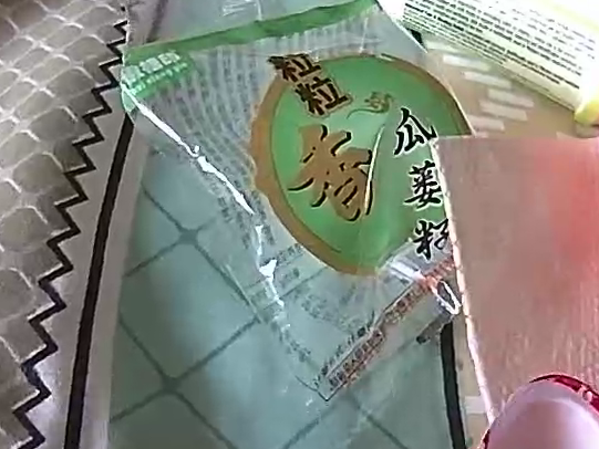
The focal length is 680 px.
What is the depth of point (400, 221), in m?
0.140
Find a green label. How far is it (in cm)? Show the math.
Pixel: (346, 129)
Edges: (251, 143), (439, 178)
Apparent size = sqrt((439 - 251)^2 + (178 - 143)^2) = 191 px
Actual size ≈ 4.0 cm
Depth = focal length * actual size / apparent size = 680 * 4.0 / 191 = 14.2 cm
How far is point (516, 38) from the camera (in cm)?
19.1
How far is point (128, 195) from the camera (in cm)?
15.6
